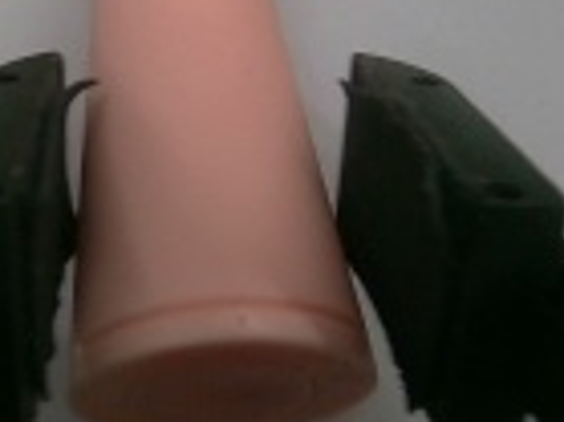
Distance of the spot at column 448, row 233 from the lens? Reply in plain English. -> In this image, the depth of the spot at column 448, row 233 is roughly 7.7 centimetres.
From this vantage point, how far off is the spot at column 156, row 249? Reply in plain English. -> The range from the camera to the spot at column 156, row 249 is 8.1 centimetres.
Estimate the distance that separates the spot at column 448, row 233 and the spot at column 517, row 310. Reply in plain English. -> A straight line from the spot at column 448, row 233 to the spot at column 517, row 310 would be 0.8 centimetres long.
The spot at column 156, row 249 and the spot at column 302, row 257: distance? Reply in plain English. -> The real-world distance between the spot at column 156, row 249 and the spot at column 302, row 257 is approximately 1.4 centimetres.
